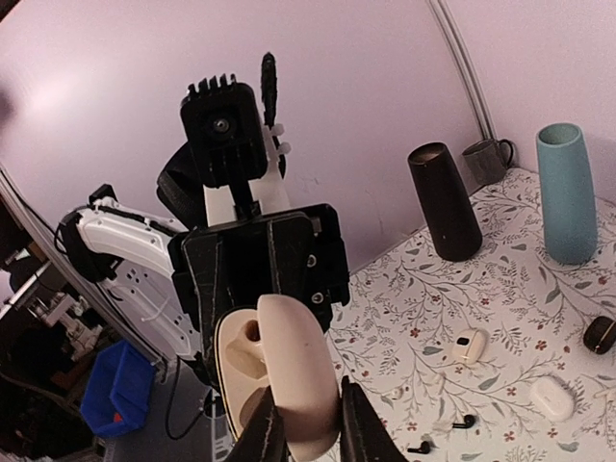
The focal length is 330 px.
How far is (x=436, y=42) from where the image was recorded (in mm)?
626

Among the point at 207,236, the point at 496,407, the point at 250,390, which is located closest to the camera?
the point at 250,390

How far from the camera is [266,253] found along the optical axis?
0.561ft

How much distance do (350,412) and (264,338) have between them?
0.032m

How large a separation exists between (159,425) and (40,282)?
1.557 ft

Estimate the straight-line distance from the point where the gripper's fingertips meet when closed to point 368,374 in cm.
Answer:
43.8

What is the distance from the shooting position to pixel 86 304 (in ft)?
3.603

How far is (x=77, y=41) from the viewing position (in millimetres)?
464

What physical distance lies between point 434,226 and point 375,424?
530mm

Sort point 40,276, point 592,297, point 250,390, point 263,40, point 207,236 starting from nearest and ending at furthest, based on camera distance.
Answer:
point 250,390 → point 207,236 → point 592,297 → point 263,40 → point 40,276

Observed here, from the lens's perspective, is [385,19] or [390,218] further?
[390,218]

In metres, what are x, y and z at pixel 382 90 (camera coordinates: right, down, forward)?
(0.156, -0.293, 0.645)

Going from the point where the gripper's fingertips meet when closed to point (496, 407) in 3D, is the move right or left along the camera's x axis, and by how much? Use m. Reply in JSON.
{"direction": "right", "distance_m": 0.236}

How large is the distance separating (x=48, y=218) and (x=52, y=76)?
0.307 meters

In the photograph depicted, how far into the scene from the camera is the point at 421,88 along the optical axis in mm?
659

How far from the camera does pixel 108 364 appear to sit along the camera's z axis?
74.3 centimetres

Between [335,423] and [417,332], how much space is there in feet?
1.539

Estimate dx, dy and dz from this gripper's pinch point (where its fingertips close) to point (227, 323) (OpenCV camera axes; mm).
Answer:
(-27, -23, 4)

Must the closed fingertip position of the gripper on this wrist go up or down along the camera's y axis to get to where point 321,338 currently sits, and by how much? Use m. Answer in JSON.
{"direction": "up", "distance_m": 0.021}

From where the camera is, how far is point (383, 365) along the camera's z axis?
481 mm

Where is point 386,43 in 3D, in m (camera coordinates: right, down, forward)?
(0.163, -0.392, 0.608)

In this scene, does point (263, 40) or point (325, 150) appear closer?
point (263, 40)

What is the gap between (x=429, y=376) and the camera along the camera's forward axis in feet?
1.380

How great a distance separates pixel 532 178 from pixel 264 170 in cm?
71.2

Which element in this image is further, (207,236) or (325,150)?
(325,150)

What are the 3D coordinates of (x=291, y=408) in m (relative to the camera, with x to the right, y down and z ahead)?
(-0.005, 0.046, 0.075)

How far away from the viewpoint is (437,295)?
53.9 centimetres
